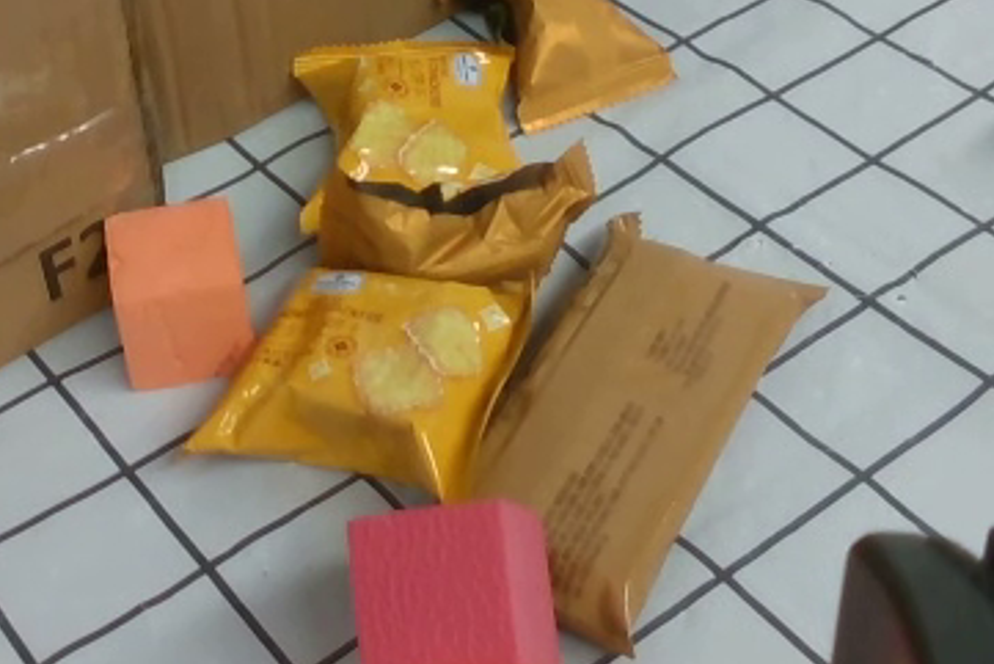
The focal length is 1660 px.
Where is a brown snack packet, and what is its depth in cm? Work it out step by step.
Position in the image: (607, 439)
Endpoints: (529, 369), (711, 467)
Size in pixels = sqrt((711 - 529)^2 + (467 - 369)^2) = 207 px
Actual size ≈ 5.3 cm
Depth = focal length * actual size / size in pixels = 1660 * 5.3 / 207 = 42.5 cm
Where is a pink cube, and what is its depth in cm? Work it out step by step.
Position in the image: (455, 604)
Endpoints: (357, 606), (549, 584)
Size in pixels = sqrt((549 - 357)^2 + (606 - 584)^2) = 193 px
Actual size ≈ 4.3 cm
Depth = focal length * actual size / size in pixels = 1660 * 4.3 / 193 = 37.0 cm
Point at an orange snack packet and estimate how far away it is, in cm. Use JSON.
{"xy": [587, 61], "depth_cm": 53.4}
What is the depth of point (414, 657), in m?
0.36
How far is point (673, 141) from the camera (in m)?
0.52
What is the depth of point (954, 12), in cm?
55.8
